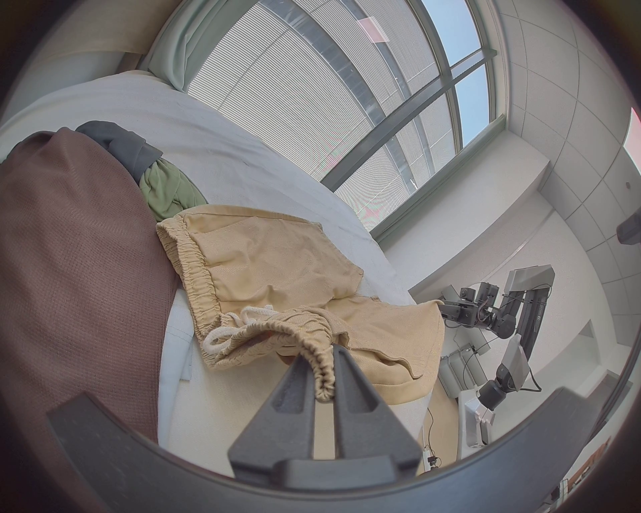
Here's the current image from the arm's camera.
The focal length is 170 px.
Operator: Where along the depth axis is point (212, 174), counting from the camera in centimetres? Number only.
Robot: 30.9
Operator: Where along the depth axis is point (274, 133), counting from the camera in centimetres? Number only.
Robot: 101.7
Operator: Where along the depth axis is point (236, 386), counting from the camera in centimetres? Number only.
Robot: 13.0
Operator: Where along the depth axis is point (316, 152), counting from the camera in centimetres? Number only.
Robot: 127.0
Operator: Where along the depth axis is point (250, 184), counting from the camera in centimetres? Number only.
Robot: 41.4
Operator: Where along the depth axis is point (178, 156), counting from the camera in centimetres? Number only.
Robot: 25.1
